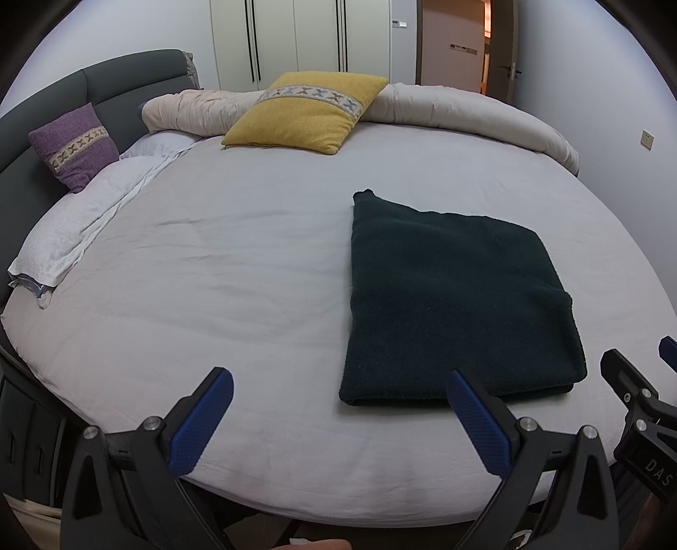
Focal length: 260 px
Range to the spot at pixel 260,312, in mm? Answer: 291 mm
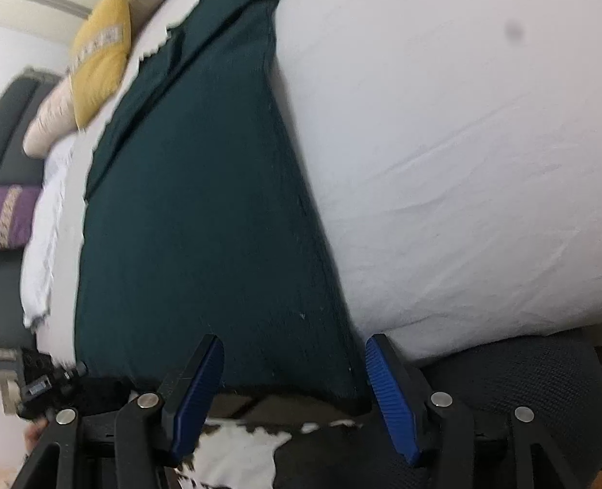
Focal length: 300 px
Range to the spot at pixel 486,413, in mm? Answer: 67 mm
